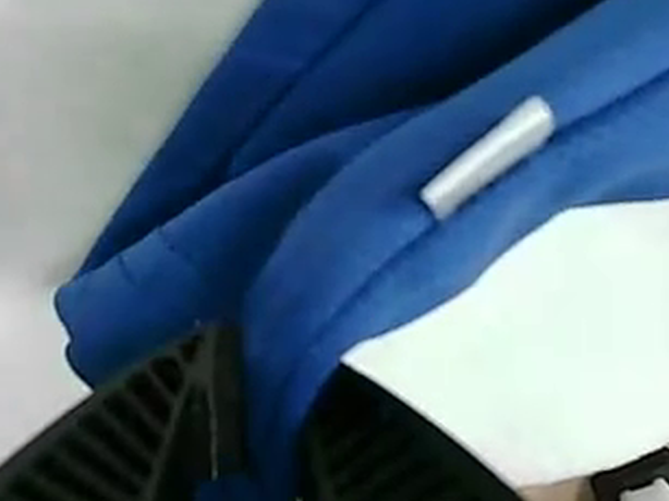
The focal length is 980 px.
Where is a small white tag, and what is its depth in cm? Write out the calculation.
Location: (489, 157)
Edges: (429, 211), (550, 107)
Size in pixels = sqrt((550 - 429)^2 + (211 - 107)^2) = 160 px
Actual size ≈ 1.9 cm
Distance from the camera = focal length * actual size / size in pixels = 980 * 1.9 / 160 = 11.6 cm
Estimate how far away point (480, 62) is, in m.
0.149
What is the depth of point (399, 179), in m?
0.123
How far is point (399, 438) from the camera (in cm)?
11.0
